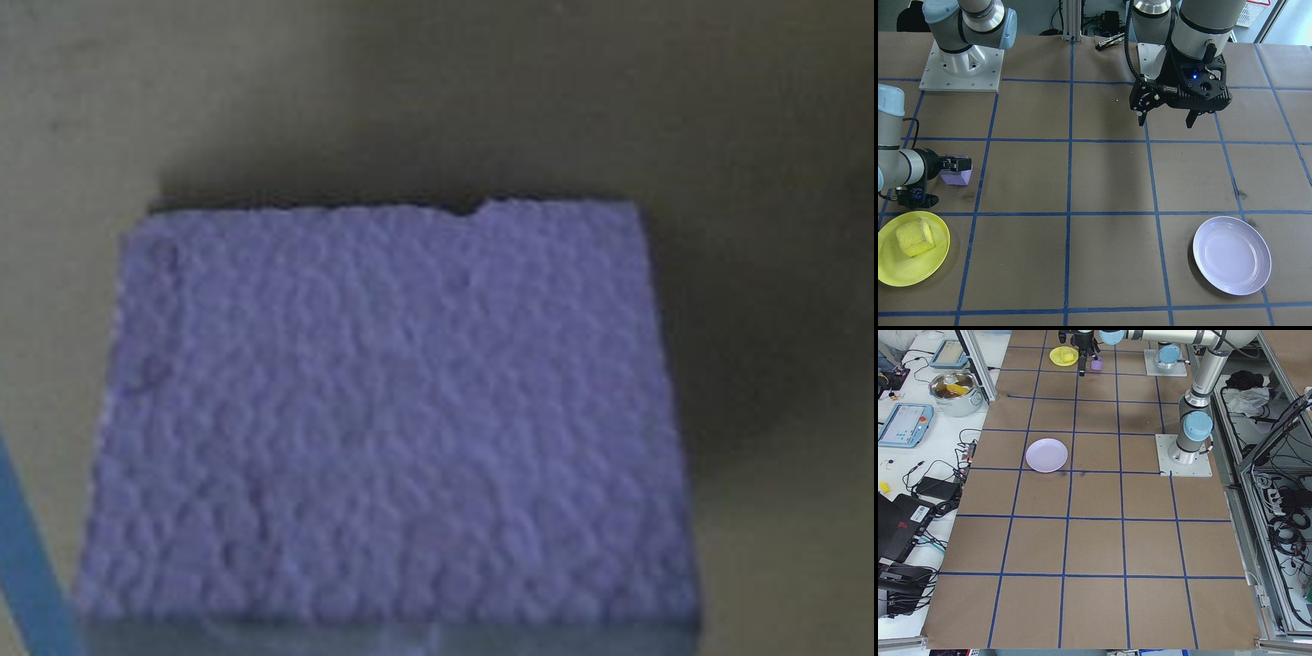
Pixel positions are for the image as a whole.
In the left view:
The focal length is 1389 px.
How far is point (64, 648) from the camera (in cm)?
23.3
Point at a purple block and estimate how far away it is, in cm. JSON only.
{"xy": [383, 570], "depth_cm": 12.6}
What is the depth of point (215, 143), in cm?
16.0
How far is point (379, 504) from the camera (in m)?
0.131
